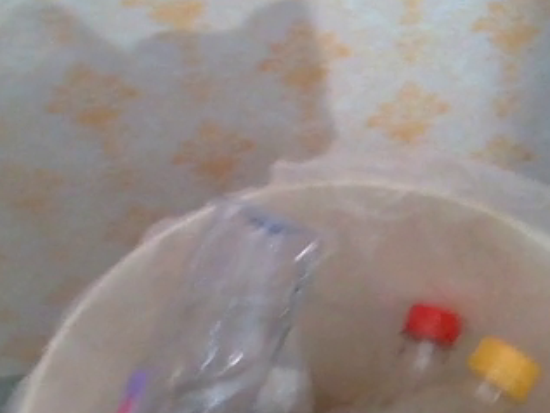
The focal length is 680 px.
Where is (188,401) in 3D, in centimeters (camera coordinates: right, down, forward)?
(-4.0, 8.9, 30.4)

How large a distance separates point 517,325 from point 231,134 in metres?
0.246

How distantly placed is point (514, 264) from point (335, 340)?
0.143 metres

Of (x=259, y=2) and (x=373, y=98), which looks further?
(x=373, y=98)

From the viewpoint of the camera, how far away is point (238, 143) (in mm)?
498

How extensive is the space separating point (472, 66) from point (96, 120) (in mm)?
259

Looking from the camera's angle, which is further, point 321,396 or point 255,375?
point 321,396

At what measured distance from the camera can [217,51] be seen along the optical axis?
1.461 ft

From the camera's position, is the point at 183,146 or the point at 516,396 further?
the point at 183,146

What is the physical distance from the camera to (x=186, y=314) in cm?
31.3

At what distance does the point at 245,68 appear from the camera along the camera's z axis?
17.99 inches

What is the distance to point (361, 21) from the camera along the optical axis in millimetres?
445

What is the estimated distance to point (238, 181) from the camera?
523mm

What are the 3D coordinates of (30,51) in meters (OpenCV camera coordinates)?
(-0.149, -0.094, 0.428)

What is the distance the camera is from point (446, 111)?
1.651ft

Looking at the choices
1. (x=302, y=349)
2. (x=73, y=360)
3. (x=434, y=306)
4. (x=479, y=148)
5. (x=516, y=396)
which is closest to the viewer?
(x=516, y=396)

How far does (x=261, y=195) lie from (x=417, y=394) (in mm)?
126

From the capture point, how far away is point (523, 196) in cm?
30.9

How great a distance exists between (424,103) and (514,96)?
6.7 cm

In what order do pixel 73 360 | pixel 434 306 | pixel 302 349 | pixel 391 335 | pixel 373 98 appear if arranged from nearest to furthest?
pixel 73 360 → pixel 434 306 → pixel 391 335 → pixel 302 349 → pixel 373 98

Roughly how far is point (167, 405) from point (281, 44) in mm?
248

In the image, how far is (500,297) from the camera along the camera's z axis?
1.106ft

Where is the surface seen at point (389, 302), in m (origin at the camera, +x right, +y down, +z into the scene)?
(0.067, 0.056, 0.394)
